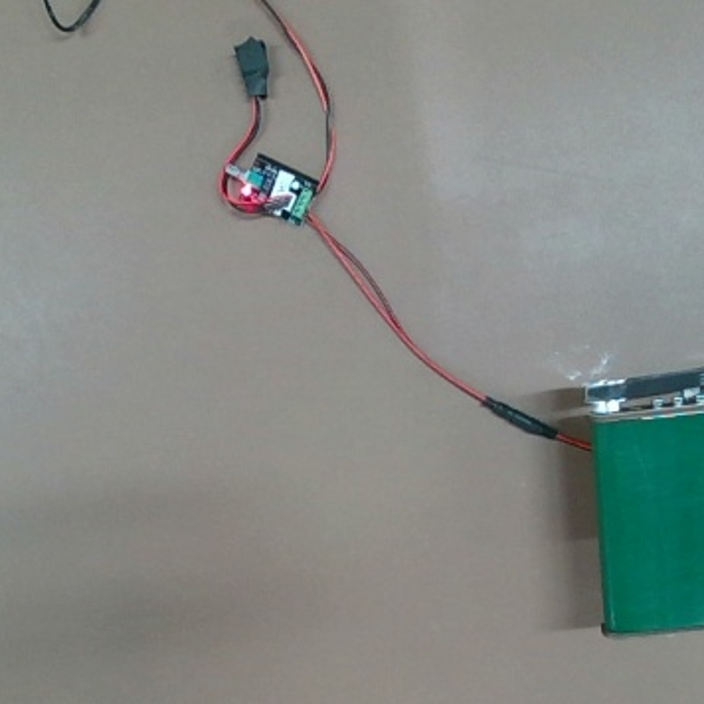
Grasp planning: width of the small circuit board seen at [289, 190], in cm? Approx. 3.6cm
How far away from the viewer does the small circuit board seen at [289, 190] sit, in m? Approx. 0.549m
